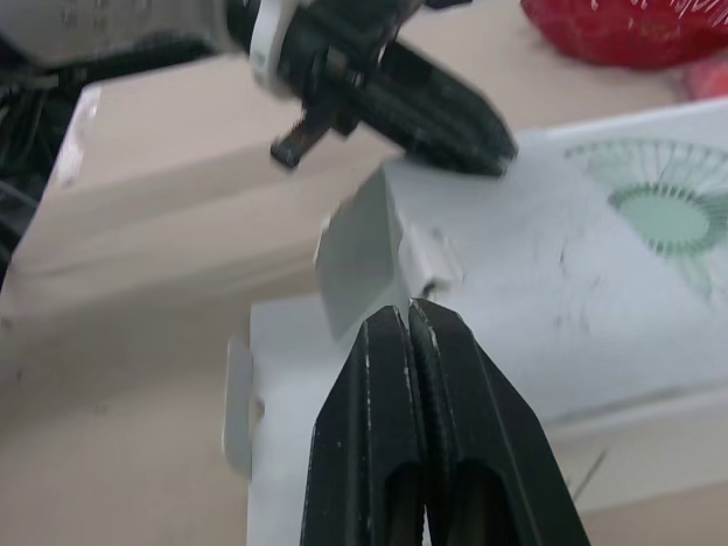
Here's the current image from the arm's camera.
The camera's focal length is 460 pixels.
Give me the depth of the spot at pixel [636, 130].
It's about 205 millimetres away.
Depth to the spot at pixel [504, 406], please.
65 millimetres.
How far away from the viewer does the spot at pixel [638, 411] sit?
Looks like 111 millimetres.
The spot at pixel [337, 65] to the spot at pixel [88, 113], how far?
That's roughly 467 millimetres.
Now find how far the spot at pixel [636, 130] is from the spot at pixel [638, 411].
I get 148 millimetres.
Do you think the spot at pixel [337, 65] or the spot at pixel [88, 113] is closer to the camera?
It's the spot at pixel [337, 65].
